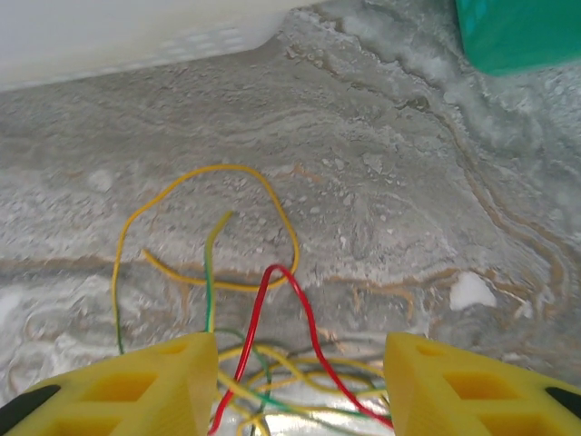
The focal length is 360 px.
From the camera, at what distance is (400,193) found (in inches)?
6.45

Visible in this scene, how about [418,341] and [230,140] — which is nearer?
[418,341]

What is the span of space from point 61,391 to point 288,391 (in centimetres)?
12.1

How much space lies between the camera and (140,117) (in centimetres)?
16.2

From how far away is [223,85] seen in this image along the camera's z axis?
16.2 centimetres

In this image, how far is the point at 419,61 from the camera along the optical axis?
6.38 inches

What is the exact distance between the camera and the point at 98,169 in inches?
6.40

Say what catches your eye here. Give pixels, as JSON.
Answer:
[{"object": "red wire", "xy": [258, 302]}]

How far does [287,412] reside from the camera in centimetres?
16.6

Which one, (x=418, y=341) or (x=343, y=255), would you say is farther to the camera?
(x=343, y=255)

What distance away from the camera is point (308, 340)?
166 millimetres

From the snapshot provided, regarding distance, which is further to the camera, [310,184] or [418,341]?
[310,184]

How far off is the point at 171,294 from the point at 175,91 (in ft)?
0.306

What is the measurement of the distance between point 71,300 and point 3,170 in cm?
6.7

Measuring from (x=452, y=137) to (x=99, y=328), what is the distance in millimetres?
186

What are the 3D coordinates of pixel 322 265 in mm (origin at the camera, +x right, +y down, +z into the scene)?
(13, 22, 165)

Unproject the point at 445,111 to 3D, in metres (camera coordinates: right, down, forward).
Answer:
(0.069, -0.049, 0.163)

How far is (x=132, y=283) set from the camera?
0.539 feet
